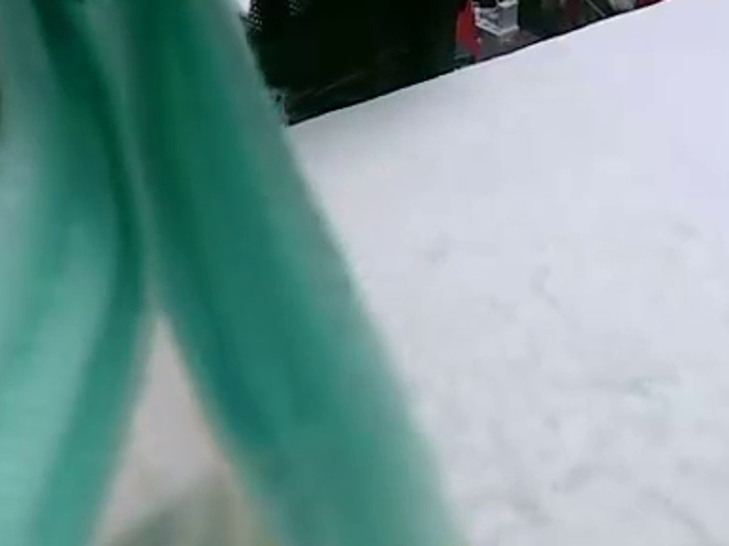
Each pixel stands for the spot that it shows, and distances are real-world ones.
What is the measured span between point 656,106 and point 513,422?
233 mm

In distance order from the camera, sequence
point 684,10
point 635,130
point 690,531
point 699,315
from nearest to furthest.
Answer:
1. point 690,531
2. point 699,315
3. point 635,130
4. point 684,10

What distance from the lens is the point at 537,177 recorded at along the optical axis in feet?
1.425

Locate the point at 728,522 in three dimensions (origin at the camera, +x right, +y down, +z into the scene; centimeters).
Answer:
(11.5, 8.0, 27.7)

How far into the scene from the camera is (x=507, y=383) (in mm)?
331

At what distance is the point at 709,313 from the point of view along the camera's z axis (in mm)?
351

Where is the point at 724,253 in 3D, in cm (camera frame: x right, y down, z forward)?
(15.1, -0.7, 37.8)

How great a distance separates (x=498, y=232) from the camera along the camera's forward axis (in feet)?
1.324

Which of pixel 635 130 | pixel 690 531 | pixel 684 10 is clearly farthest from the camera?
pixel 684 10

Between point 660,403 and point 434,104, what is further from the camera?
point 434,104

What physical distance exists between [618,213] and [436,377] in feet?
0.429

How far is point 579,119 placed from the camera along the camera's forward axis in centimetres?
47.1

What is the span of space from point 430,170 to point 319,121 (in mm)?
84

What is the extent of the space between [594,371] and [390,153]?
7.18 inches

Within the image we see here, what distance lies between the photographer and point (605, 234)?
0.395 m

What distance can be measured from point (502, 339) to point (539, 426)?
0.154ft

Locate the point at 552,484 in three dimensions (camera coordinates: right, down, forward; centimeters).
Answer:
(6.4, 7.2, 29.3)

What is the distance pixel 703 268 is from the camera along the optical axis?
372 millimetres

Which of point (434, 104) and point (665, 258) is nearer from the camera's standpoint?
point (665, 258)

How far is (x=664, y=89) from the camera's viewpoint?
48.4 cm

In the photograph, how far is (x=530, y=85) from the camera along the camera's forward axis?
1.648 feet

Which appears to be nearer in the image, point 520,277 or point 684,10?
point 520,277
